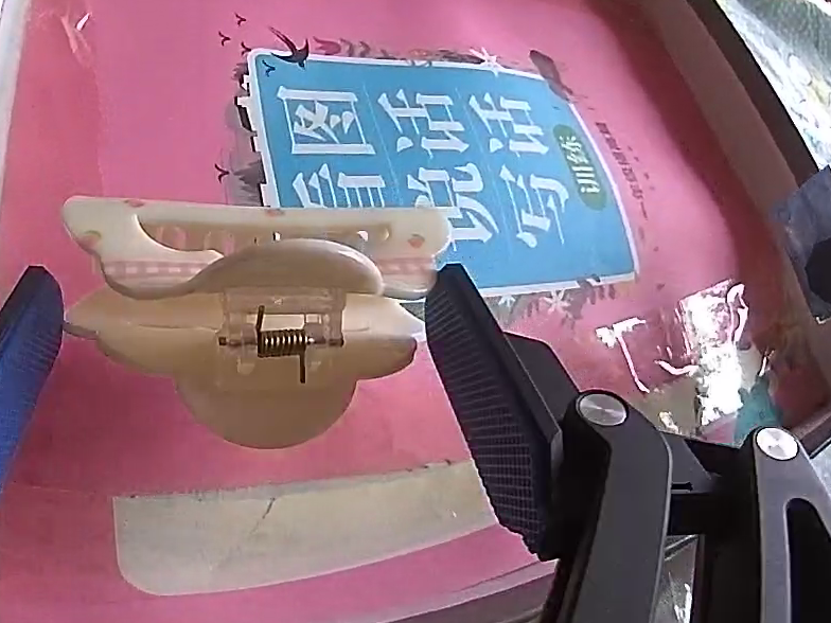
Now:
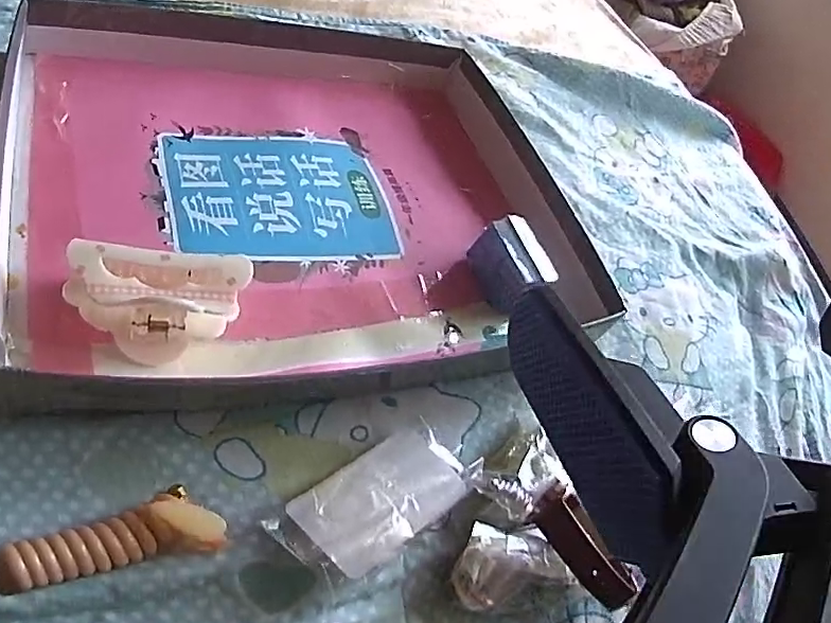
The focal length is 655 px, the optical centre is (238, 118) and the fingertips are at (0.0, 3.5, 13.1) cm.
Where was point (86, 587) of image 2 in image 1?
out of view
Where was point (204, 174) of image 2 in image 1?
[330, 128]
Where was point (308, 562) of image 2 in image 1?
out of view
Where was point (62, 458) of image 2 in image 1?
out of view
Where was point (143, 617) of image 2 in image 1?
out of view
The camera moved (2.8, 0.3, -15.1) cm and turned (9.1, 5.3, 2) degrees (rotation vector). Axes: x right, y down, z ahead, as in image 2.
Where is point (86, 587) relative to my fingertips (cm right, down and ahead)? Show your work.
Match in image 1: out of view, so can't triangulate
Depth by eye ≈ 17.0 cm
Right of the camera ≈ -5.0 cm
Down from the camera ≈ 15.4 cm
Offset = (right, down, depth) - fingertips = (-5.0, 15.4, 17.0) - (0.0, 3.5, 13.1) = (-5.0, 11.9, 3.9) cm
Between the fingers? no
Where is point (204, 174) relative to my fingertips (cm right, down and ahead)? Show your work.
Match in image 1: (330, 128)
Lens distortion: small
Without the rotation = (330, 128) rotated by (-9.1, -5.3, -2) degrees = (272, 230)
Parallax in x = 272 - 204 = 68 px
Pixels from centre = 272 - 238 = 34 px
Depth = (focal length × move right - pixels from centre × move ahead) / parallax = (655 × 2.8 - 34 × (-15.1)) / 68 = (1834 - (-513.4)) / 68 = 2347.4 / 68 = 34.5 cm
Right of the camera = (x - centre x) × depth / focal length = (204 - 238) × 34.5 / 655 = -1.8 cm
Down from the camera = (y - centre y) × depth / focal length = (174 - 118) × 34.5 / 655 = 2.9 cm
Offset = (right, down, depth) - fingertips = (-1.8, 2.9, 34.5) - (0.0, 3.5, 13.1) = (-1.8, -0.6, 21.4) cm
Between the fingers? no
